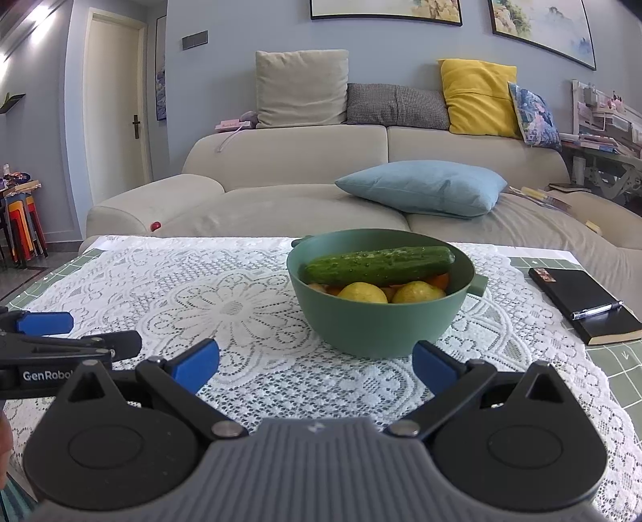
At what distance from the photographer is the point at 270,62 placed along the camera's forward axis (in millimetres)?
1176

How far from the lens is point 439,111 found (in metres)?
1.176

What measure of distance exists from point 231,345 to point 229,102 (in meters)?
1.510

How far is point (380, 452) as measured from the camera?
48mm

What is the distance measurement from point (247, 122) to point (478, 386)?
1551 millimetres

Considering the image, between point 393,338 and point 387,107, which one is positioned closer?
point 393,338

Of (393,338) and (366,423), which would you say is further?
(393,338)

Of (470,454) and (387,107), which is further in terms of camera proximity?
(387,107)

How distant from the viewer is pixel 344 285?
32.2 cm

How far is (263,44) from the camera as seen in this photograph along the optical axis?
1239mm

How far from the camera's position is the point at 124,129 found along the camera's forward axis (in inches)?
87.77

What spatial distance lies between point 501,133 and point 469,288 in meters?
1.346

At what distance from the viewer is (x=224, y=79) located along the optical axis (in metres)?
1.337

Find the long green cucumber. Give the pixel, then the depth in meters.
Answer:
[378, 264], 0.306 meters

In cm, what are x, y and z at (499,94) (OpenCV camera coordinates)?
(88.1, -85.1, 107.1)

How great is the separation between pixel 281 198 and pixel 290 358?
2.263 ft

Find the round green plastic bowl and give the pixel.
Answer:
(377,325)

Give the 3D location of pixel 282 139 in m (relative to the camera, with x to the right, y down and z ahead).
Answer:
(-0.159, -0.599, 1.276)

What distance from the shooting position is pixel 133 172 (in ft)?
8.202
